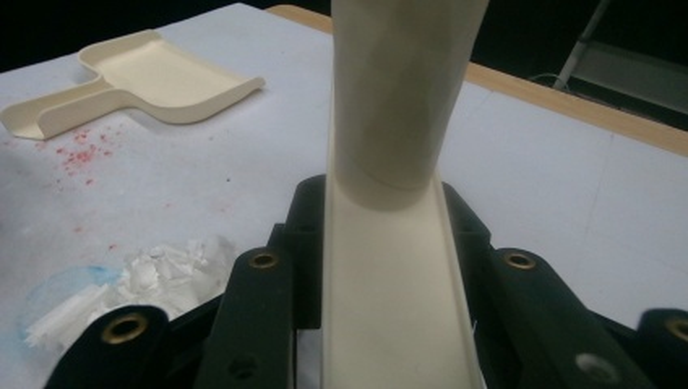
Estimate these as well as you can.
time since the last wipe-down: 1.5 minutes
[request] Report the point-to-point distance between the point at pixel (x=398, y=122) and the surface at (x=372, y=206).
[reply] 2.4 cm
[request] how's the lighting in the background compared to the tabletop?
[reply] the background is very dark while the tabletop is much brighter.
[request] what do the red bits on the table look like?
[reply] they look like small scattered crumbs or specks.
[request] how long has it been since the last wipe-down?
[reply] 1.5 minutes
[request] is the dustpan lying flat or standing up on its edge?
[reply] it's lying flat on the table.
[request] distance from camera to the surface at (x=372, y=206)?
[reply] 8.5 cm
